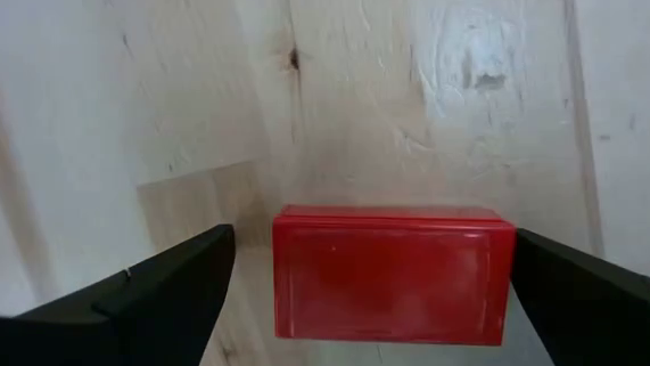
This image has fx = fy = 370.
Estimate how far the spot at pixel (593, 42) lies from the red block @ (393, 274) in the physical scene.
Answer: 8.2 cm
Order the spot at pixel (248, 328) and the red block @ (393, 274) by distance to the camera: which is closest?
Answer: the red block @ (393, 274)
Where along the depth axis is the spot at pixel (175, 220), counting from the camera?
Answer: 11.4 cm
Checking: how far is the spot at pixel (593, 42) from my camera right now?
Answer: 9.6 cm
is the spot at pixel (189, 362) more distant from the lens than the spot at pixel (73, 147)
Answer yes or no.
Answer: no
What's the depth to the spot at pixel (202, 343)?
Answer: 8.9 cm
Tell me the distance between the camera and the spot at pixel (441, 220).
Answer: 9.3 cm
